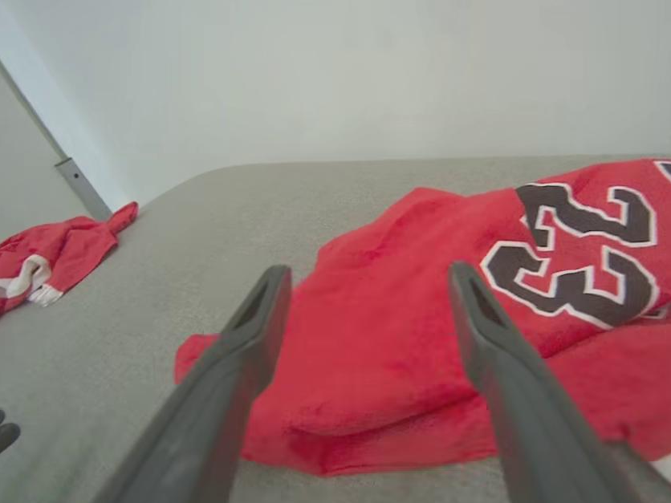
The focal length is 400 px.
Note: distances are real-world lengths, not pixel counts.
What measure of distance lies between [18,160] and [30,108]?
12.6 centimetres

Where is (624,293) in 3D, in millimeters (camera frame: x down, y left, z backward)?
(18, -130, -160)

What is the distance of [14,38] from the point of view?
967 millimetres

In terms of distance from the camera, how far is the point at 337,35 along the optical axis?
592 mm

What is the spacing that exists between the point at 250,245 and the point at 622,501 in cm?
38.8

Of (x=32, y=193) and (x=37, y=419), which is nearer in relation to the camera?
(x=37, y=419)

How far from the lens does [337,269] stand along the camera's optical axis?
27.6 centimetres

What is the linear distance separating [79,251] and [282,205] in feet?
0.843

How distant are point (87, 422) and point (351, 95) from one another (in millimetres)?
544

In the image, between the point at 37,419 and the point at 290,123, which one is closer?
the point at 37,419

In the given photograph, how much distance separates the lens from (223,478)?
0.070 meters

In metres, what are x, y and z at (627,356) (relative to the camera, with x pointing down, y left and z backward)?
(0.043, -0.120, -0.145)

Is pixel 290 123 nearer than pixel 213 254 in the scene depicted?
No

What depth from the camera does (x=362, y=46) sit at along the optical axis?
0.581 meters

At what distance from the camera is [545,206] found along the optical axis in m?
0.217

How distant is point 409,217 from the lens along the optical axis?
284mm

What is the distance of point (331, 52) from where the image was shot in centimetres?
61.4

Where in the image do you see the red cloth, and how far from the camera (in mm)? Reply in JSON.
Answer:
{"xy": [392, 334], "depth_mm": 218}
